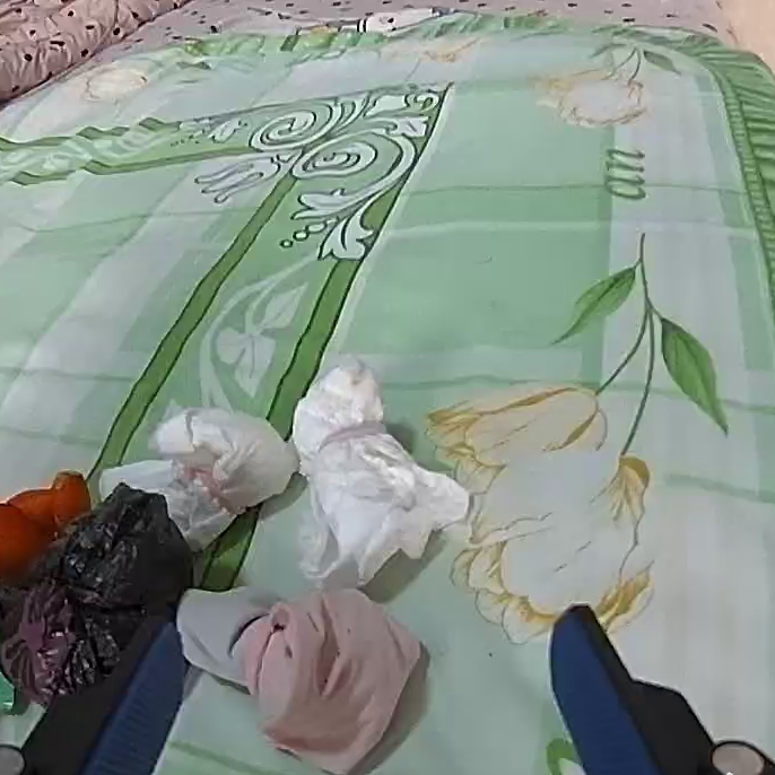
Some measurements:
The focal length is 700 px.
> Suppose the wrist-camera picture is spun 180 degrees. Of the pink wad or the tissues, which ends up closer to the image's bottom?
the tissues
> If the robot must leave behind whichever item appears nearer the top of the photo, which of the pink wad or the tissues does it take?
the pink wad
